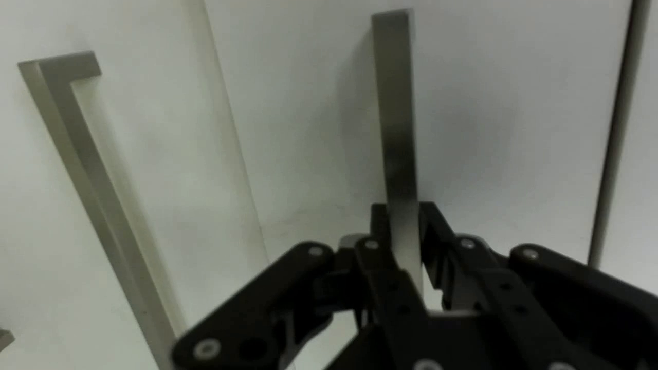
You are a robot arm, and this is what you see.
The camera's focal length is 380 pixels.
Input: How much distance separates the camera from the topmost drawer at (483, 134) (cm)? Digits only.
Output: 15.7
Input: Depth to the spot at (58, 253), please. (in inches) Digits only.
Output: 11.2
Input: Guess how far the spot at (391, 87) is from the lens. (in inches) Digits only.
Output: 5.4
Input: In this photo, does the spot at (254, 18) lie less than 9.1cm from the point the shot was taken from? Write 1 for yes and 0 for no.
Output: 0
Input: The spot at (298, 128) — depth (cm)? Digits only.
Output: 17.3
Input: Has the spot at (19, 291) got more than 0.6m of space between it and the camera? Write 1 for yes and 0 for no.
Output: 0
